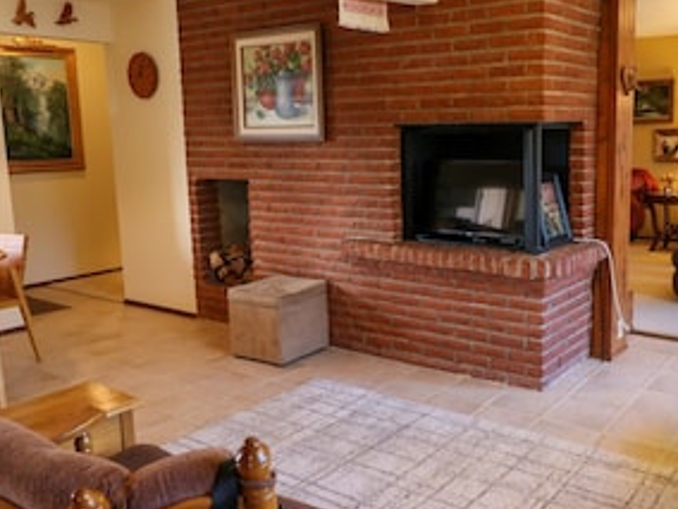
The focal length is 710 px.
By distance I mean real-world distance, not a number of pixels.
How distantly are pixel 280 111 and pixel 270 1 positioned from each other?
68cm

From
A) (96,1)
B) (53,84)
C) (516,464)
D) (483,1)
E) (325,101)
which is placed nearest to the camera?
(516,464)

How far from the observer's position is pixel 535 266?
3.37m

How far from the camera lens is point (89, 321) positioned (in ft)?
18.0

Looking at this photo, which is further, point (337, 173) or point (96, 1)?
point (96, 1)

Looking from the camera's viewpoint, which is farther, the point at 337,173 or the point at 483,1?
the point at 337,173

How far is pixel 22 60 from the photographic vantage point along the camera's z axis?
663 cm

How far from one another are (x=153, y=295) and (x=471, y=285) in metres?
2.91

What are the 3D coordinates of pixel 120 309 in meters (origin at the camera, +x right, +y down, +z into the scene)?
(-1.65, 0.43, 5.80)

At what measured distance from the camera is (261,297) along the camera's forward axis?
13.8ft

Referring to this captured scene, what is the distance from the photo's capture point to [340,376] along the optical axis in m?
3.95

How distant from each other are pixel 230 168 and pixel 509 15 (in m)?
2.31

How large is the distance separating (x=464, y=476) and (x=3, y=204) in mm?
3960

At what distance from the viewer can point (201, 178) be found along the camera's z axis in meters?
5.21

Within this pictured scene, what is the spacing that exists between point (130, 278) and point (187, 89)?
5.40ft

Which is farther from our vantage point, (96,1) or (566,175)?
(96,1)

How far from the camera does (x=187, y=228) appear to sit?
212 inches

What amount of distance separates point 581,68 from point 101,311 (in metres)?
4.00

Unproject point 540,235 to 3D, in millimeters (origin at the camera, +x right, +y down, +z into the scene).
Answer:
(1039, -98, 3523)

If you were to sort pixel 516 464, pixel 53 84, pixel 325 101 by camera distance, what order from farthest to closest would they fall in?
pixel 53 84
pixel 325 101
pixel 516 464

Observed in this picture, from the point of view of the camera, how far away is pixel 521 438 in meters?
3.02

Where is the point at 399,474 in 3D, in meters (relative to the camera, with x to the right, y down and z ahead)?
(0.25, 0.86, 2.78)

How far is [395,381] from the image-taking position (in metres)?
3.83
